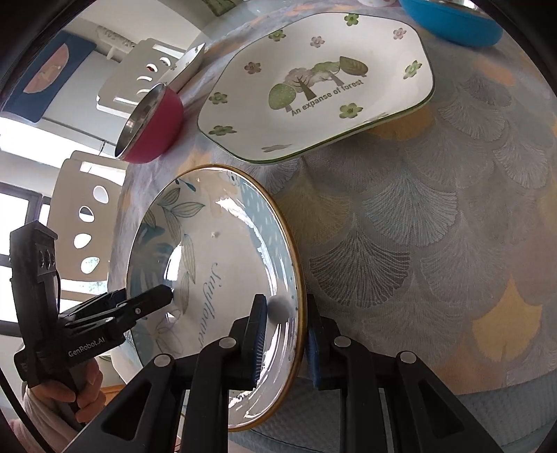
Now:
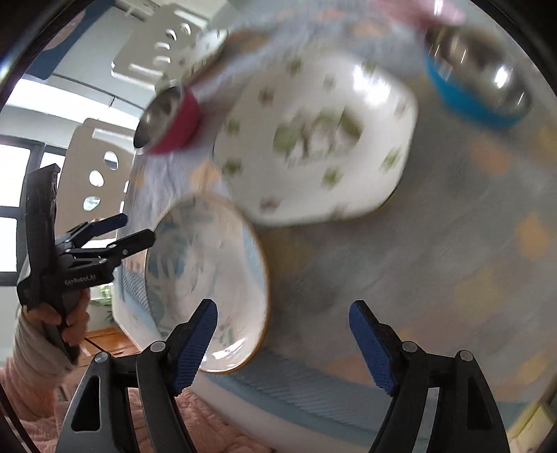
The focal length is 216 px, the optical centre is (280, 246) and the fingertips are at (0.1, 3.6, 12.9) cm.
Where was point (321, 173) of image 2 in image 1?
[335, 111]
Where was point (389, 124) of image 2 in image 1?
[394, 48]
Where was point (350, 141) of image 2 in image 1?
[357, 77]
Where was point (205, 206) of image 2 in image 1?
[191, 184]
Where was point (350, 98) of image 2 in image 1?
[343, 47]
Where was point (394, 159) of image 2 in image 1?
[413, 69]
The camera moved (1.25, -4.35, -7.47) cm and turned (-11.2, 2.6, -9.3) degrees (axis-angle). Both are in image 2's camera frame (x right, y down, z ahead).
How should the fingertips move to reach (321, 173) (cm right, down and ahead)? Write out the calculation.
Same point in image 1: (335, 111)
Lens distortion: too large to triangulate
Depth ≈ 17.8 cm
Right of the camera ≈ 3.6 cm
Down from the camera ≈ -6.3 cm
Offset = (right, down, depth) - fingertips = (3.6, -6.3, 17.8) - (0.1, 3.6, 12.9) = (3.5, -9.9, 4.9) cm
If I closed now, would that point be between the fingertips? no
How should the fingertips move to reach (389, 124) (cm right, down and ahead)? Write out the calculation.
Same point in image 1: (394, 48)
Lens distortion: too large to triangulate
Depth ≈ 14.1 cm
Right of the camera ≈ 9.1 cm
Down from the camera ≈ -10.2 cm
Offset = (right, down, depth) - fingertips = (9.1, -10.2, 14.1) - (0.1, 3.6, 12.9) = (9.0, -13.8, 1.2) cm
If I closed now, would that point be between the fingertips? no
